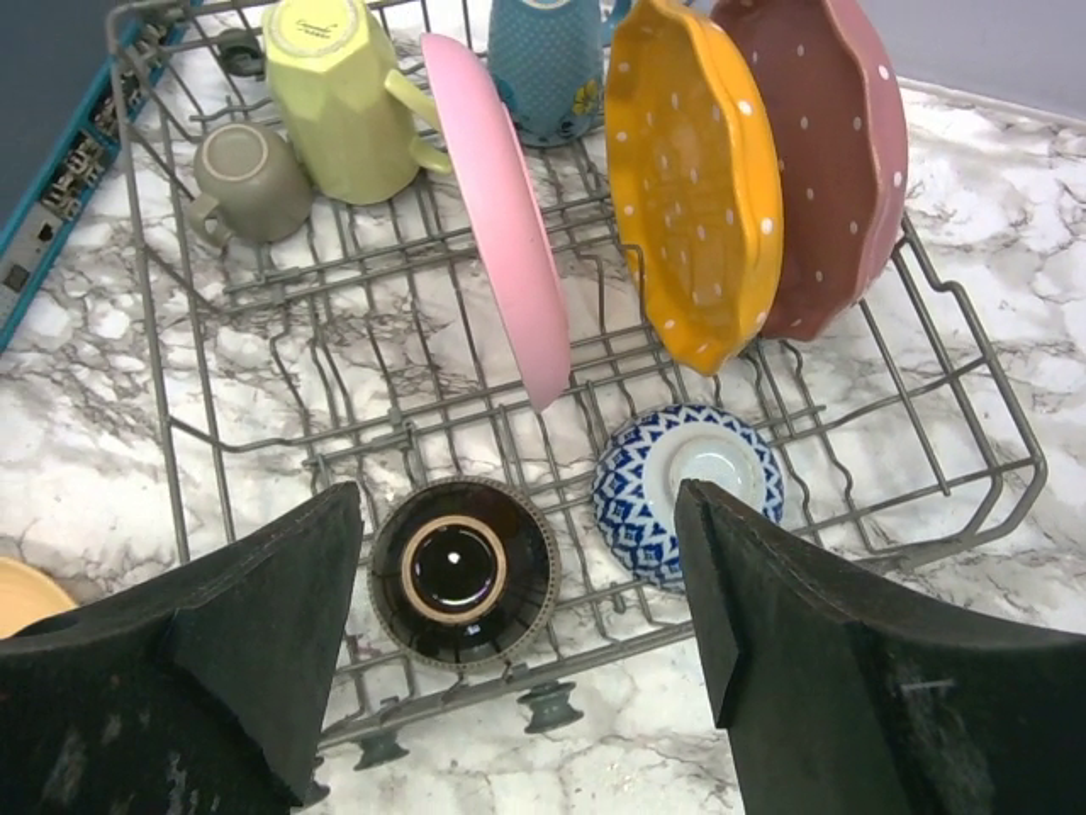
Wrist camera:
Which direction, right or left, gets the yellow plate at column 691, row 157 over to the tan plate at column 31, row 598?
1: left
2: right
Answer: 1: left
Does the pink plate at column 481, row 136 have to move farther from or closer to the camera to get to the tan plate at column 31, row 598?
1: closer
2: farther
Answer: 2: farther
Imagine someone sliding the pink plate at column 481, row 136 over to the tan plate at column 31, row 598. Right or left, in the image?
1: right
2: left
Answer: 2: left
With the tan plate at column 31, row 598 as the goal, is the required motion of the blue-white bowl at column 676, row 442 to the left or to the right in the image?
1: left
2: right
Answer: 1: left
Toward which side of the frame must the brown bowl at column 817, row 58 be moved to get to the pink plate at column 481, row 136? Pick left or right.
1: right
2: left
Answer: 2: left
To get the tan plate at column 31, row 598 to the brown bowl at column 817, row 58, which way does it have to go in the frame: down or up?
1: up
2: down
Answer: 1: up
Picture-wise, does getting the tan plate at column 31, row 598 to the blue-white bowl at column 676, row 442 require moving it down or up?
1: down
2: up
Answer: 2: up
